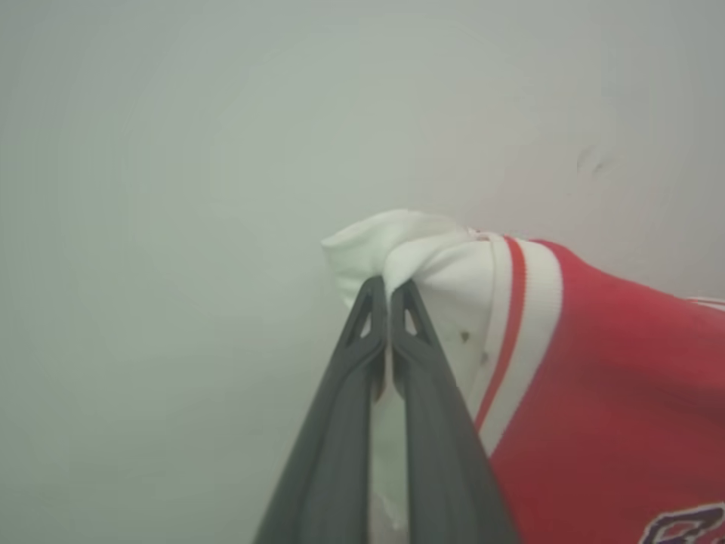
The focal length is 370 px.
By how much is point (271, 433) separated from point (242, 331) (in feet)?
0.240

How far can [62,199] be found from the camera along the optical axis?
190 millimetres

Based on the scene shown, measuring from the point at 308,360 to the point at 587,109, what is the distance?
199 millimetres

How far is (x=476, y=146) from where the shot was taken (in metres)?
0.174

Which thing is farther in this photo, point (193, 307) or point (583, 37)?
point (193, 307)

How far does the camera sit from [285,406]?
232 mm

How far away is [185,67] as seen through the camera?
0.167m

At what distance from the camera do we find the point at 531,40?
157 mm

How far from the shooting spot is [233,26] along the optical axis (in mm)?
160

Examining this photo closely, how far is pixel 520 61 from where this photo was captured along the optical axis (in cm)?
16.0

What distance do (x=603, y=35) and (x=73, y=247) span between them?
0.915ft

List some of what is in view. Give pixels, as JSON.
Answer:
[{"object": "garment", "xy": [641, 393]}]

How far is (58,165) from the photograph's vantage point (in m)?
0.184

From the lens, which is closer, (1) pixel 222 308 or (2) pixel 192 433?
(1) pixel 222 308

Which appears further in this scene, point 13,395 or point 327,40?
point 13,395

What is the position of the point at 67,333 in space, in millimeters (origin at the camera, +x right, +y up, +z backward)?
(-161, -34, -218)

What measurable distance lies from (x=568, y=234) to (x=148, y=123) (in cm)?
21.4

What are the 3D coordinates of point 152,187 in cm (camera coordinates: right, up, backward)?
(-10.0, 4.1, -18.7)
